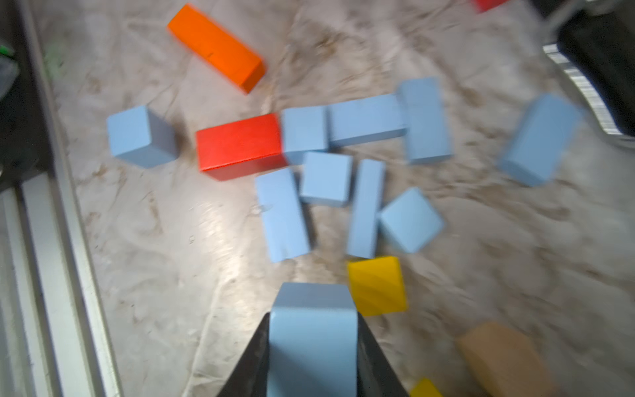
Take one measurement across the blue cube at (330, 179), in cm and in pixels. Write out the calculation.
Physical size ≈ 3.2 cm
Endpoints: (302, 176), (350, 182)
Apparent size = √((350 - 302)² + (182 - 176)²) = 48 px
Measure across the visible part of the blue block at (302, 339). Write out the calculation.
Physical size ≈ 3.0 cm
Endpoints: (269, 339), (357, 340)
Apparent size = √((357 - 269)² + (340 - 339)²) = 88 px
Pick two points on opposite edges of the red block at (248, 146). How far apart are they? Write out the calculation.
Physical size ≈ 5.8 cm
Endpoints: (198, 158), (280, 139)
Apparent size = √((280 - 198)² + (158 - 139)²) = 84 px
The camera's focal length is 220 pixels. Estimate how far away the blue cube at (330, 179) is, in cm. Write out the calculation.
Distance from the camera = focal length · physical size / apparent size = 220 · 3.2 / 48 = 14.7 cm
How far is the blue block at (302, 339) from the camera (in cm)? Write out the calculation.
Distance from the camera = focal length · physical size / apparent size = 220 · 3.0 / 88 = 7.5 cm
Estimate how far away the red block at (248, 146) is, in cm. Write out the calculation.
Distance from the camera = focal length · physical size / apparent size = 220 · 5.8 / 84 = 15.2 cm
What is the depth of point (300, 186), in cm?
17.6
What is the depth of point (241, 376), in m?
0.063
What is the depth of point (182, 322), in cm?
16.5
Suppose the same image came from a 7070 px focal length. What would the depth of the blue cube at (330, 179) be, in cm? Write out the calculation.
Distance from the camera = focal length · physical size / apparent size = 7070 · 3.2 / 48 = 471.3 cm
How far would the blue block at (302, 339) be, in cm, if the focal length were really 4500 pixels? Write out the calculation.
Distance from the camera = focal length · physical size / apparent size = 4500 · 3.0 / 88 = 153.4 cm
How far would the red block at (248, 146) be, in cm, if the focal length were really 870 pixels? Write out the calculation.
Distance from the camera = focal length · physical size / apparent size = 870 · 5.8 / 84 = 60.1 cm
